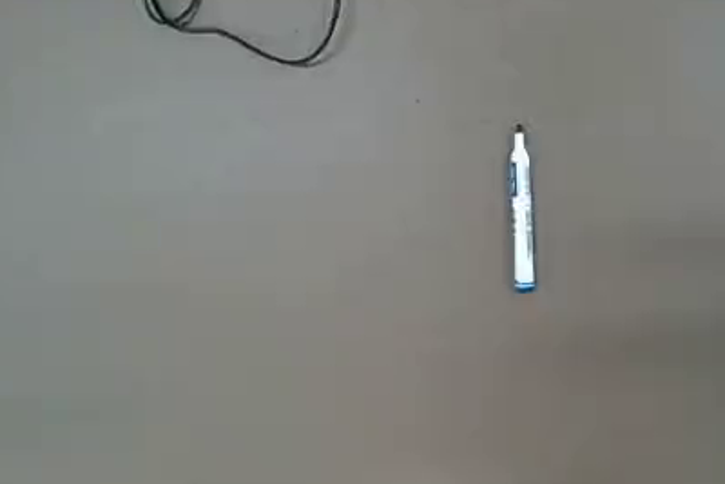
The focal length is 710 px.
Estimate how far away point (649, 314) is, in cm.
59.3
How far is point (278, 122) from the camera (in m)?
0.586
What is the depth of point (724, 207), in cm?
57.5
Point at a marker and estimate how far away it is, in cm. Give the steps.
Location: (517, 160)
Endpoints: (517, 125), (525, 290)
Size in pixels = √((525 - 517)² + (290 - 125)²) = 165 px
Real size ≈ 13.5 cm
Distance from the camera = focal length × real size / size in pixels = 710 × 13.5 / 165 = 58.1 cm
